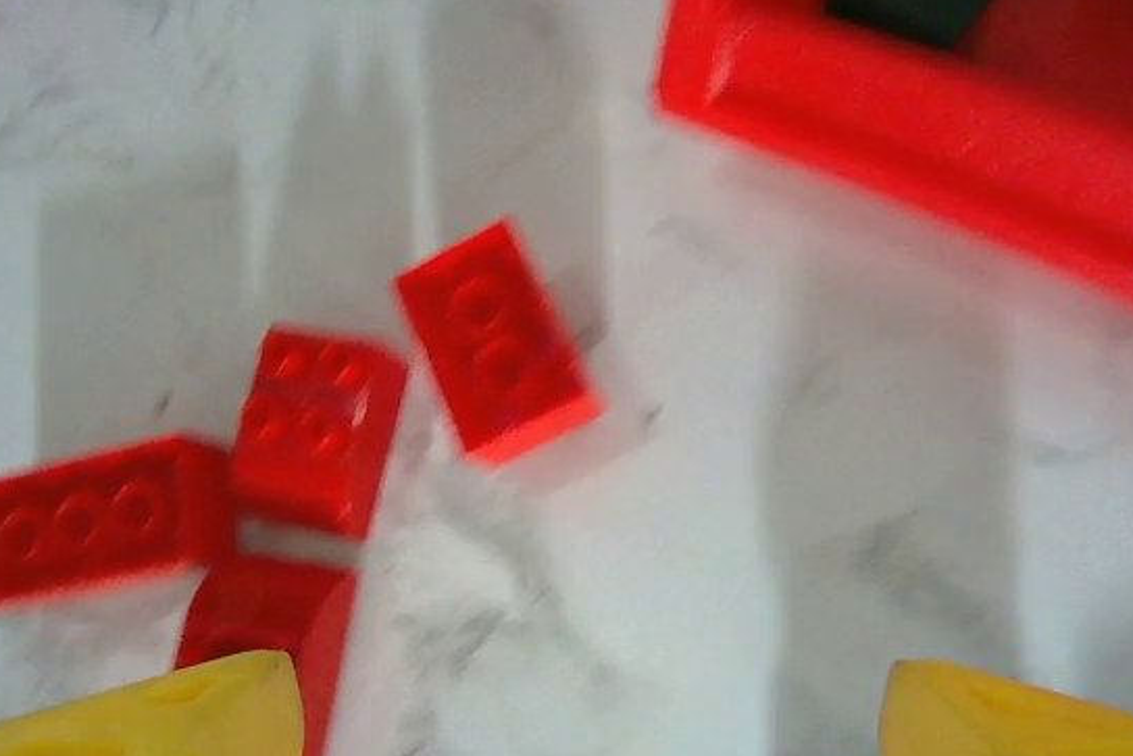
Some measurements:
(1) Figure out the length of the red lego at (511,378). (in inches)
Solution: My estimate is 2.0 in.
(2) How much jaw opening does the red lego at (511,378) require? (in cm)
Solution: The red lego at (511,378): about 3.0 cm.
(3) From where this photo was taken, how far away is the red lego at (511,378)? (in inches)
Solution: Its depth is about 7.1 in.
